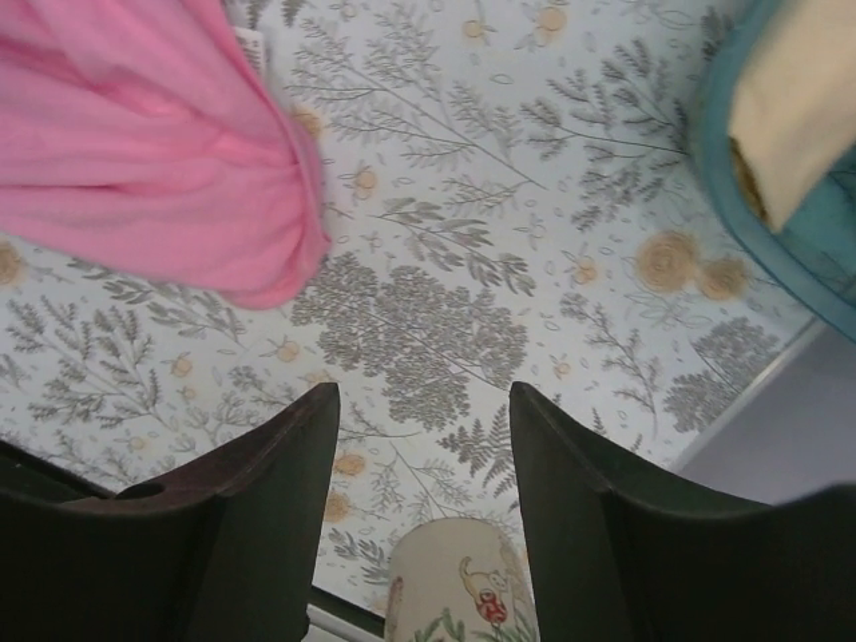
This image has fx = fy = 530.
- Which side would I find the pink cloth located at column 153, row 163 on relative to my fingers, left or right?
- left
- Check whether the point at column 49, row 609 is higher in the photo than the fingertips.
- no
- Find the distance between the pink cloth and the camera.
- 273 millimeters
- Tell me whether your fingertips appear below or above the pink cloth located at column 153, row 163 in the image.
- below
